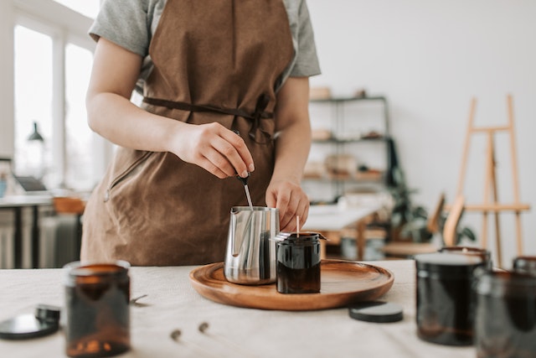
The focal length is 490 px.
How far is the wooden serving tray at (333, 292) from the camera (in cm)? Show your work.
Edges: (194, 289), (392, 283)
True span ≈ 29.4 cm
Span in the image = sqrt((392 - 194)^2 + (289 - 283)^2) = 198 px
Depth = focal length * true span / span in the image = 490 * 29.4 / 198 = 72.8 cm
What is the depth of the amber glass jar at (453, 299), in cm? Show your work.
Edges: (448, 252), (448, 345)
True span ≈ 9.8 cm
Span in the image = 345 - 252 = 93 px
Depth = focal length * true span / span in the image = 490 * 9.8 / 93 = 51.6 cm
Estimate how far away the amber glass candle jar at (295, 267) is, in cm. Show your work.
Edges: (297, 232), (297, 294)
True span ≈ 8.8 cm
Span in the image = 294 - 232 = 62 px
Depth = focal length * true span / span in the image = 490 * 8.8 / 62 = 69.5 cm
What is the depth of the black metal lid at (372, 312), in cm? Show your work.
Edges: (348, 310), (403, 313)
True span ≈ 6.9 cm
Span in the image = sqrt((403 - 348)^2 + (313 - 310)^2) = 55 px
Depth = focal length * true span / span in the image = 490 * 6.9 / 55 = 61.5 cm
